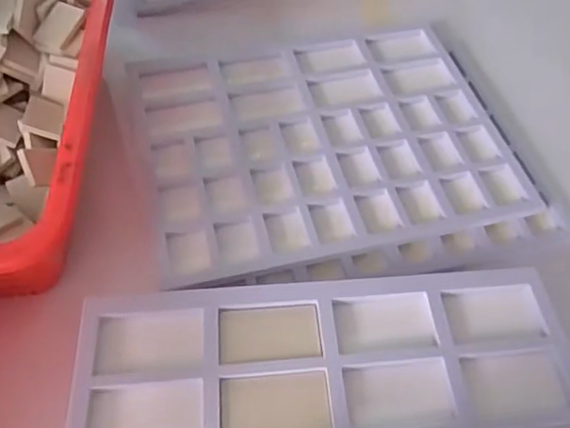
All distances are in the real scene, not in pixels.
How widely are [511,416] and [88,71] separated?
19.94 inches

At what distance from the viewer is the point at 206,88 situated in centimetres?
72.1

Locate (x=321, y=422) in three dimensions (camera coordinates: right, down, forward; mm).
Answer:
(30, 169, 456)

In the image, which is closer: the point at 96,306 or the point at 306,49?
the point at 96,306

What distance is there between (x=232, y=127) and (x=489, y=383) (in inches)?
15.79

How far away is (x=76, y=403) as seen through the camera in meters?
0.461

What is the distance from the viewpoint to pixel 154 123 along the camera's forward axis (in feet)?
2.238

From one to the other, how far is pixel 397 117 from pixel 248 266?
0.277 meters

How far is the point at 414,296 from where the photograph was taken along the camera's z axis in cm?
53.0

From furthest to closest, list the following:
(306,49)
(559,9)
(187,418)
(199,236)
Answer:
(559,9), (306,49), (199,236), (187,418)

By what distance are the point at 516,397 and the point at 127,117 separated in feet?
1.749

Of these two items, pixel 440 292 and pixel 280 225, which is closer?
pixel 440 292

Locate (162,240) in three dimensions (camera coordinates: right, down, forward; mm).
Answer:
(-127, 28, 592)

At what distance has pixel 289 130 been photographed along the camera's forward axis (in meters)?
0.679

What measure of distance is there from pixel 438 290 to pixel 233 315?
7.61 inches

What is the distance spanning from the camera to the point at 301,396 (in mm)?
470

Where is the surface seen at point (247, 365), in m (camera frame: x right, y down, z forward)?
(-0.032, 0.130, 0.486)

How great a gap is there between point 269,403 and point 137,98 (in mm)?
422

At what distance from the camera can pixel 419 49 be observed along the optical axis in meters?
0.766

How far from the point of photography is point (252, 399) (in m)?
0.470

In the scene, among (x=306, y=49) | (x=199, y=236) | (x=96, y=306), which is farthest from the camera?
(x=306, y=49)

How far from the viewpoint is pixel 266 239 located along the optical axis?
0.592 meters

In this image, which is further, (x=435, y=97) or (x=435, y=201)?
(x=435, y=97)
